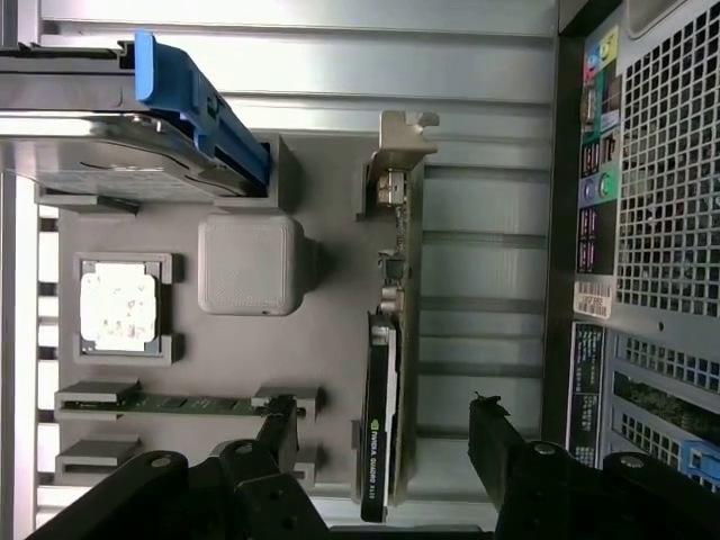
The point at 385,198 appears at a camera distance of 19cm.
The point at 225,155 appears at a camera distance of 17cm.
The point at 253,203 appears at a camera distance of 22cm.
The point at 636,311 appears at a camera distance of 19cm.
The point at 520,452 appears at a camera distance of 10cm.
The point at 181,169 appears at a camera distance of 16cm.
